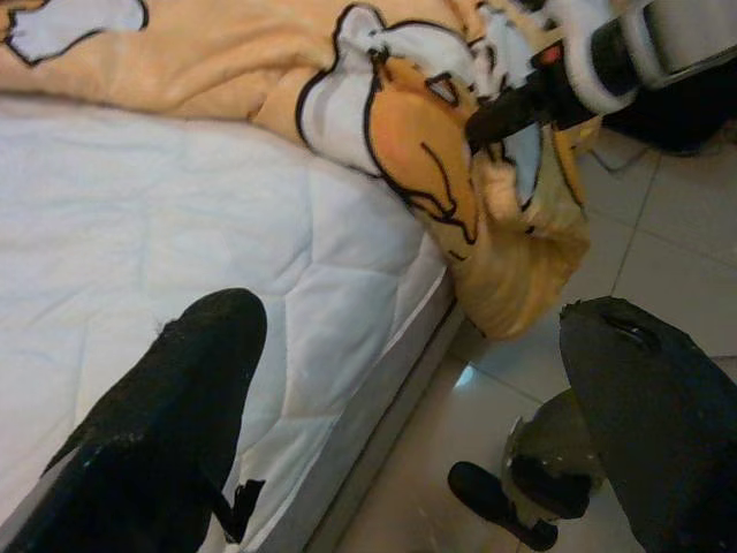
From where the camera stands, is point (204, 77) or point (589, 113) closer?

point (589, 113)

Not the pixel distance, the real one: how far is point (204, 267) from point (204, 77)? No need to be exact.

around 16 cm

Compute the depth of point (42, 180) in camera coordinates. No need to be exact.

around 35 cm

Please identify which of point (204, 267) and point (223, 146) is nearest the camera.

point (204, 267)

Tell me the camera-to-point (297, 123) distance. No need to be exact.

around 36 cm

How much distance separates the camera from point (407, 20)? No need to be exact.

around 44 cm

